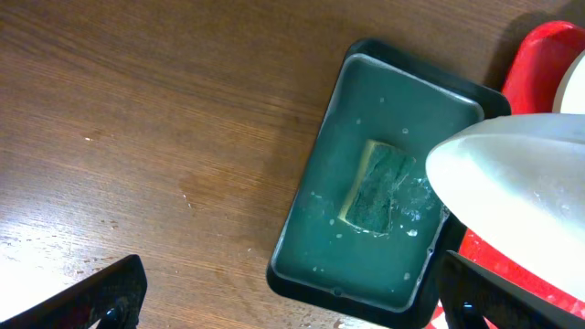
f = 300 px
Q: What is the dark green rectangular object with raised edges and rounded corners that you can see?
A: a shallow tray
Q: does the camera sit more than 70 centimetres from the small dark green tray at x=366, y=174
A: no
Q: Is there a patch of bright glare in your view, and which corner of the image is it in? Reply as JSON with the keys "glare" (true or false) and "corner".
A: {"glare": true, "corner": "bottom left"}
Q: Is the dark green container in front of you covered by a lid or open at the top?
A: open at the top
